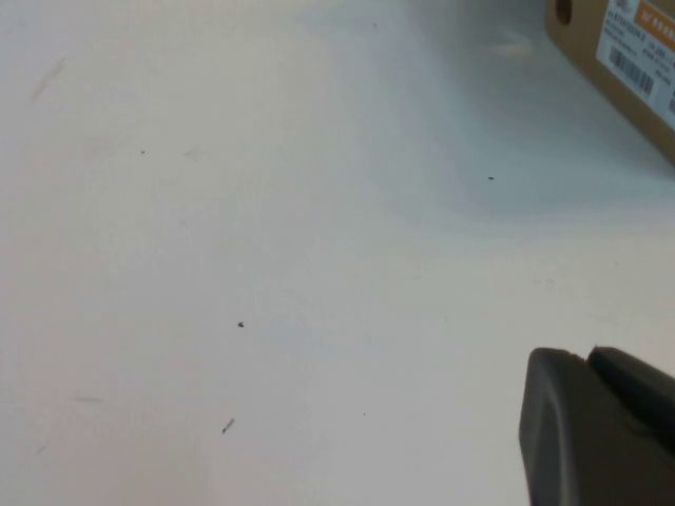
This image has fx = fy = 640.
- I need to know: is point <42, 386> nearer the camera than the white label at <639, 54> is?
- yes
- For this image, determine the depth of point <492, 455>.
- 24 centimetres
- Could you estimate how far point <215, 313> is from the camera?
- 29 centimetres
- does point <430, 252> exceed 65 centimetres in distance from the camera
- no
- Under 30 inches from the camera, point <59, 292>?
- yes
